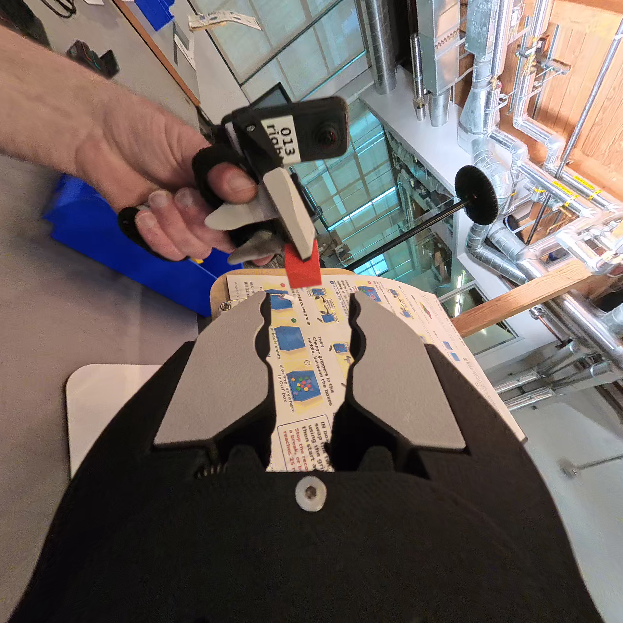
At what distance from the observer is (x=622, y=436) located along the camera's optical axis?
3.067 metres

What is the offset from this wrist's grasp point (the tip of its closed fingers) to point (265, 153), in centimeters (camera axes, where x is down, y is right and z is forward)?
(-8.7, -2.7, 1.3)

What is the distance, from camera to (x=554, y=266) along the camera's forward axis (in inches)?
104.40

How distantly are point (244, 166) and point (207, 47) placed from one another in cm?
515.6

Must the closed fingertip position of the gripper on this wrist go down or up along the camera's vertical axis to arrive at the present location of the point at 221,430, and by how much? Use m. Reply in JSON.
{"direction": "down", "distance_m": 0.037}

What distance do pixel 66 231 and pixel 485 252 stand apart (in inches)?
158.04

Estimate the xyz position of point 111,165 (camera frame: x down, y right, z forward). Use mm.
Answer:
(-100, -137, 179)

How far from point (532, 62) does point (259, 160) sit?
3424mm

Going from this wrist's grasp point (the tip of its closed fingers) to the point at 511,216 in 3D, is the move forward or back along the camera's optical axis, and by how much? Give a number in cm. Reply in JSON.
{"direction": "forward", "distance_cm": 327.1}

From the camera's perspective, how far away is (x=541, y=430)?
3.382m

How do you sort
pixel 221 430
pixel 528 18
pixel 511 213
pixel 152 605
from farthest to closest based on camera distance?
pixel 511 213 → pixel 528 18 → pixel 221 430 → pixel 152 605

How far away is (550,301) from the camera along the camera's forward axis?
246.6cm

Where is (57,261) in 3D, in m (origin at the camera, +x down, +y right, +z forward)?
(-0.063, -0.319, 0.329)

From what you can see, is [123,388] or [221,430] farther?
[123,388]

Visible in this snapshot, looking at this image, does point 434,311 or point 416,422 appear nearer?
point 416,422

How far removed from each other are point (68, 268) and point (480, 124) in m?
3.710

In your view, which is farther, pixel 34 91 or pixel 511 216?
pixel 511 216

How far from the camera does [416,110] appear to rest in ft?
11.832

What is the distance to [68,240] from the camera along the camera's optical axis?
0.338m

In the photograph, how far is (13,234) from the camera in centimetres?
29.9

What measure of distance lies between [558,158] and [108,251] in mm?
3572

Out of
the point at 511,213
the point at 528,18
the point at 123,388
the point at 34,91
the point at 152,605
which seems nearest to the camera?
the point at 152,605

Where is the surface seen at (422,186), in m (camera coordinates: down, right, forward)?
(-2.352, 2.084, 4.915)

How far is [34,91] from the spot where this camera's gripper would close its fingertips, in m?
0.206

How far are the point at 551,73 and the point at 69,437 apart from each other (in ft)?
13.322

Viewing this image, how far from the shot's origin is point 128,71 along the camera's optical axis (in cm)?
89.4

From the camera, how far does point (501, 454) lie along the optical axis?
0.198 feet
